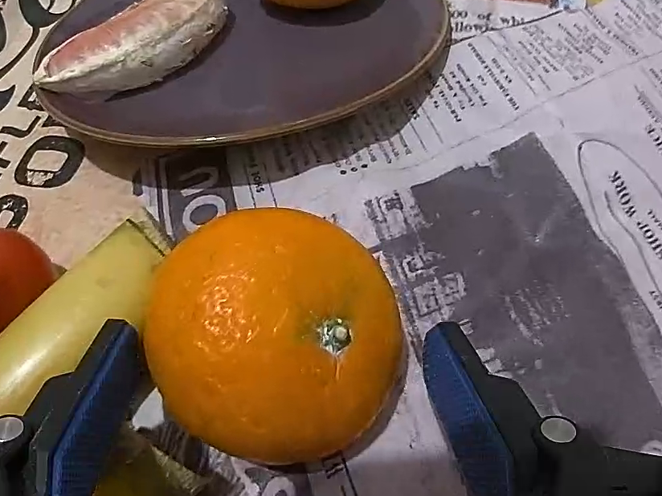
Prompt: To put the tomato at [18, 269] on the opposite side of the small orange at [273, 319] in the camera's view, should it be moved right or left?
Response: Right.

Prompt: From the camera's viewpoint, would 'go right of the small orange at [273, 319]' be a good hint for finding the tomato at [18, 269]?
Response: No.

